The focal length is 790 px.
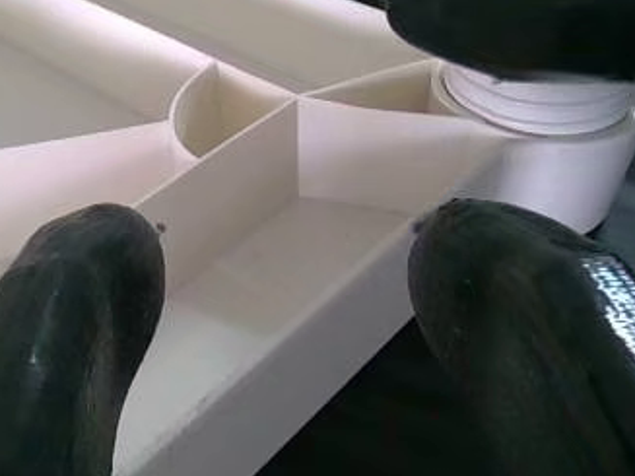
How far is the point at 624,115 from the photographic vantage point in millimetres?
202

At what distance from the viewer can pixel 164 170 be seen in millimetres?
195

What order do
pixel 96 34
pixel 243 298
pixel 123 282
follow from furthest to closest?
pixel 96 34
pixel 243 298
pixel 123 282

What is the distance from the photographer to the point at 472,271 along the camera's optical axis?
0.089 metres

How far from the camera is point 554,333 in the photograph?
2.80 inches

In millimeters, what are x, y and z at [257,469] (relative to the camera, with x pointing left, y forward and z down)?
(13, 166, 48)

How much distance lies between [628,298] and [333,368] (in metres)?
0.106

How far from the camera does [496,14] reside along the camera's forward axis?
0.165 m

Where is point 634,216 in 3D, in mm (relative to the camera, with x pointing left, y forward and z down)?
(-87, 229, -6)

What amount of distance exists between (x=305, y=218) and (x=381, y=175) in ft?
0.073

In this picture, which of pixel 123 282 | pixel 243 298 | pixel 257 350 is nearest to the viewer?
pixel 123 282

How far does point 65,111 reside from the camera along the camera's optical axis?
0.781ft

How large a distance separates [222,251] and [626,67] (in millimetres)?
99

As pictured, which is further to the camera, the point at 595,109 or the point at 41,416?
the point at 595,109

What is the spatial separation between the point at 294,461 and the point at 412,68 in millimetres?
105

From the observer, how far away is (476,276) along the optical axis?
88 mm

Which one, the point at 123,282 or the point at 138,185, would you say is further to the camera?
the point at 138,185

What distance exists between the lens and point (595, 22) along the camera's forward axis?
0.514 feet

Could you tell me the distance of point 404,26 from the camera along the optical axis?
0.583 ft

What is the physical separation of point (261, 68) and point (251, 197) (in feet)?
0.285

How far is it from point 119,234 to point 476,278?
4.1 cm

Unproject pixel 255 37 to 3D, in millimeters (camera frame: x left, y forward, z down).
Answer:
(21, 264, -67)

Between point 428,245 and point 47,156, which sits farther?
point 47,156
